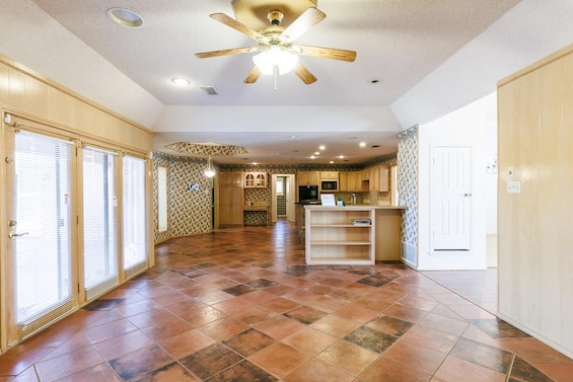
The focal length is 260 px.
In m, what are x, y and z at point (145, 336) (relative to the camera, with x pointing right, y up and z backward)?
(-1.28, -1.33, -2.35)

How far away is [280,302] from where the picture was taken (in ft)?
10.2

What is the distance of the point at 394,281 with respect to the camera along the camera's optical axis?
386 centimetres

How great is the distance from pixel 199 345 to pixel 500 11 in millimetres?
3687

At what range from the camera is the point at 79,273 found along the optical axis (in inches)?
117

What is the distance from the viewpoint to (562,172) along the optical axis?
2130 mm

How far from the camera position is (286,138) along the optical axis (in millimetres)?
5521

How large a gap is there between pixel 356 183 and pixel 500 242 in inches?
287

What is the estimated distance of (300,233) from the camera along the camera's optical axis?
25.1ft

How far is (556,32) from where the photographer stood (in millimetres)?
2068

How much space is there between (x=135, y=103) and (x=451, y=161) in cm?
506

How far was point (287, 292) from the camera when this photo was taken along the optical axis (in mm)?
3442

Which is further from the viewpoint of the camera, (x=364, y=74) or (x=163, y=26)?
(x=364, y=74)

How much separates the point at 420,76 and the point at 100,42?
11.8 ft

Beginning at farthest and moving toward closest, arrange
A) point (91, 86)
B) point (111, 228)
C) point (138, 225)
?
point (138, 225) > point (111, 228) > point (91, 86)

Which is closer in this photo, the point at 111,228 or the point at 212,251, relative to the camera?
the point at 111,228

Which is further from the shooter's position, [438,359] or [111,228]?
[111,228]

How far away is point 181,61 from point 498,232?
3880 millimetres

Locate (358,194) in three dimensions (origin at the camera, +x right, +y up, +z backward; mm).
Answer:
(2760, -132, -10166)

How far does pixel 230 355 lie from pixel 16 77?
2.95m

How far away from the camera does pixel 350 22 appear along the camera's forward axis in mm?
2317

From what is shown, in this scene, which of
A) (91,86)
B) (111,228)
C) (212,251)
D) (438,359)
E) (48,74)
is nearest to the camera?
(438,359)

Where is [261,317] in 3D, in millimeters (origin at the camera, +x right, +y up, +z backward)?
(-266, -1327, -2720)
